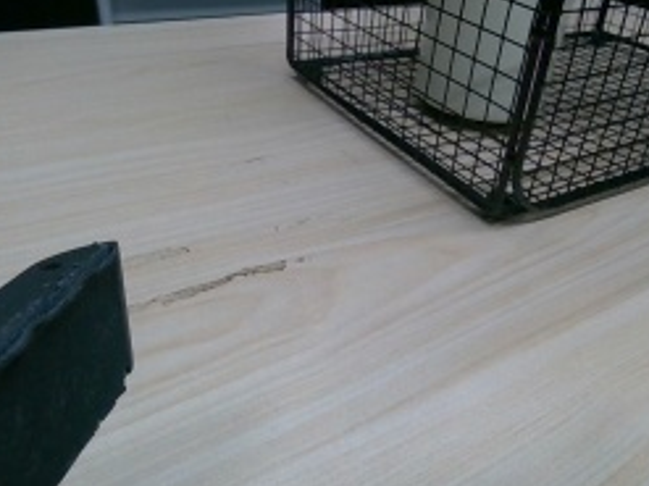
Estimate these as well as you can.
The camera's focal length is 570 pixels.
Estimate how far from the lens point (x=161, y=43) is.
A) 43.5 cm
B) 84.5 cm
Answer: A
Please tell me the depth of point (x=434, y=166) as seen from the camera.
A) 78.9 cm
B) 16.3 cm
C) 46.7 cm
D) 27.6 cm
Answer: D
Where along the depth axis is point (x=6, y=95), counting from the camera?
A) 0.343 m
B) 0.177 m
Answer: A
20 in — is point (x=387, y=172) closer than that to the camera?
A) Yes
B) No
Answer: A
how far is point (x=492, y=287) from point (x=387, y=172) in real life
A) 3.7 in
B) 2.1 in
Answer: A
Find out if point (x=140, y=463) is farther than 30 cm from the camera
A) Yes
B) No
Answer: B
